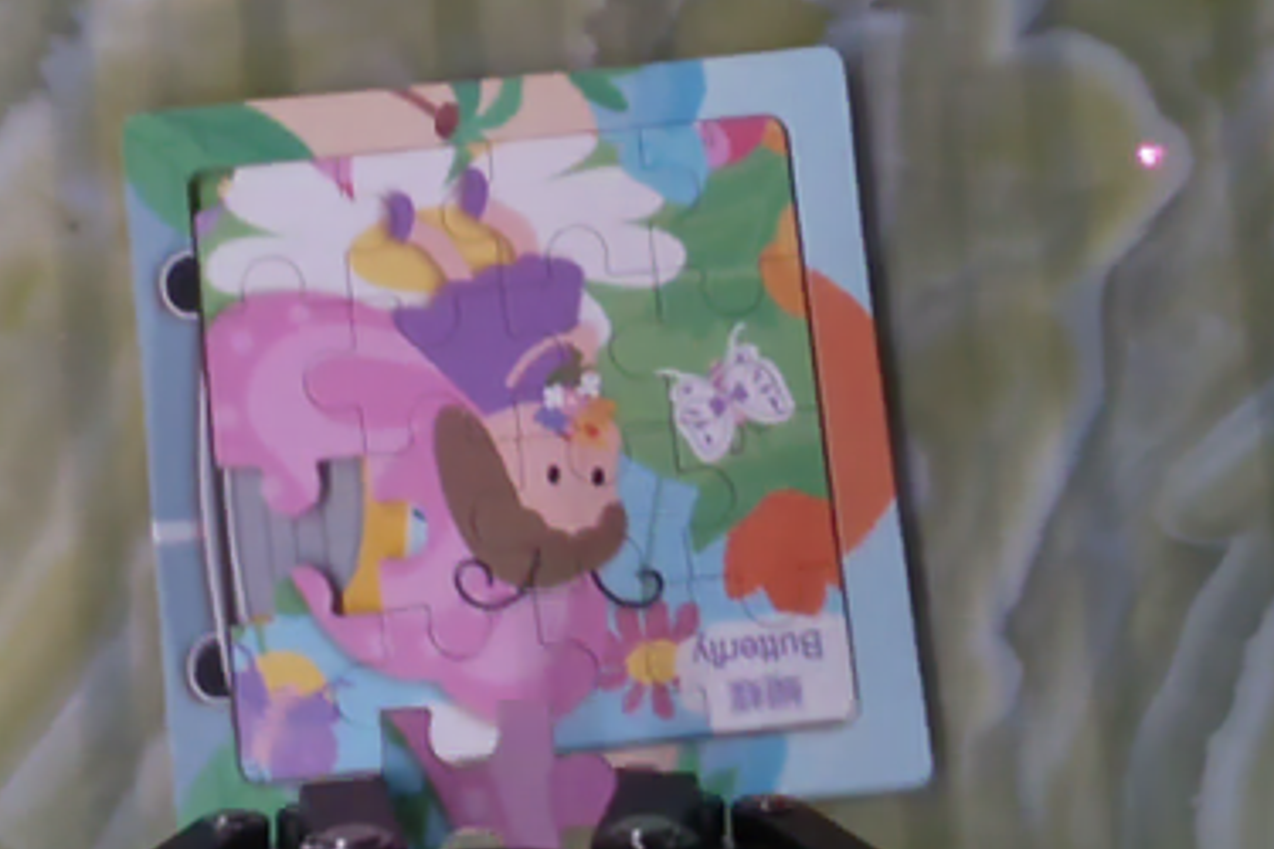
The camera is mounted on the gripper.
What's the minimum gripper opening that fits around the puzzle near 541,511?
13.7 centimeters
